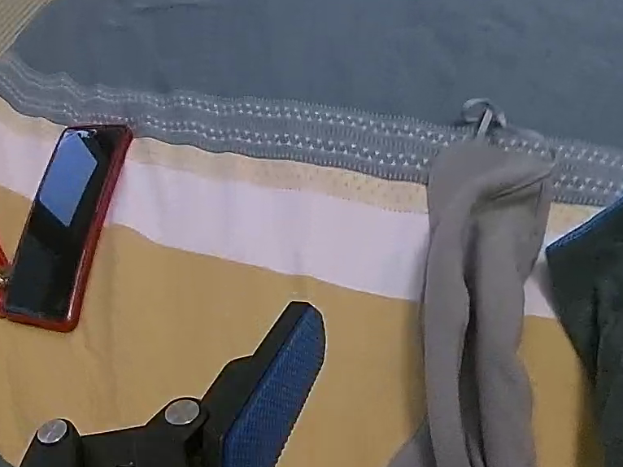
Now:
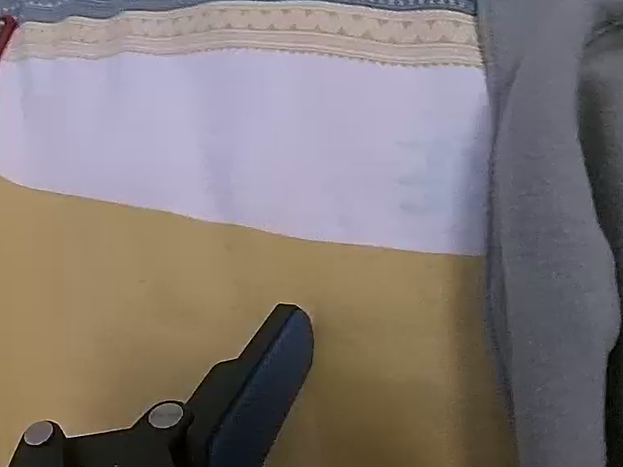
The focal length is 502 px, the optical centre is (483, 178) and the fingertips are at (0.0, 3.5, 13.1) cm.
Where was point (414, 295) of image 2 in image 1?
[386, 317]
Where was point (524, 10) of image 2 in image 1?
[449, 186]
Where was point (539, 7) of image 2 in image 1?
[458, 183]
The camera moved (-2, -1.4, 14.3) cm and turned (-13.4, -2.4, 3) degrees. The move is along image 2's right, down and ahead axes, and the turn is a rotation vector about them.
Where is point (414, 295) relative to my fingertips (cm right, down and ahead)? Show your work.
In image 1: (386, 317)
Lens distortion: small
With the camera's turn undone = (386, 317) rotated by (13.4, 2.4, -3) degrees = (415, 200)
Parallax in y = 200 - 295 = -95 px
Pixels from centre = 200 - 178 = 22 px
Depth = (focal length × move down - pixels from centre × move ahead) / parallax = (502 × (-1.4) - 22 × 14.3) / (-95) = (-702.8 - 314.6) / (-95) = -1017.4 / (-95) = 10.7 cm
Right of the camera = (x - centre x) × depth / focal length = (414 - 483) × 10.7 / 502 = -1.5 cm
Down from the camera = (y - centre y) × depth / focal length = (295 - 178) × 10.7 / 502 = 2.5 cm
Offset = (right, down, depth) - fingertips = (-1.5, 2.5, 10.7) - (0.0, 3.5, 13.1) = (-1.5, -1.0, -2.4) cm
Between the fingers? maybe
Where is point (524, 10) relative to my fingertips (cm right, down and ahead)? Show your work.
In image 1: (449, 186)
Lens distortion: small
With the camera's turn undone = (449, 186) rotated by (13.4, 2.4, -3) degrees = (467, 68)
Parallax in y = 68 - 10 = 58 px
Pixels from centre = 68 - 178 = -110 px
Depth = (focal length × move down - pixels from centre × move ahead) / parallax = (502 × (-1.4) - (-110) × 14.3) / 58 = (-702.8 - (-1573)) / 58 = 870.2 / 58 = 15.0 cm
Right of the camera ≈ 1.3 cm
Down from the camera ≈ -5.2 cm
Offset = (right, down, depth) - fingertips = (1.3, -5.2, 15.0) - (0.0, 3.5, 13.1) = (1.3, -8.7, 1.9) cm
Between the fingers? no
